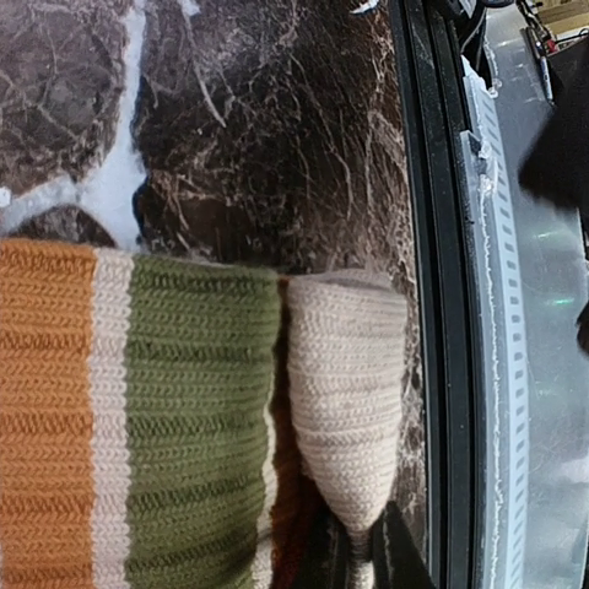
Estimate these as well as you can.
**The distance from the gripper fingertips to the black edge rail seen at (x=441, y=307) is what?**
0.101m

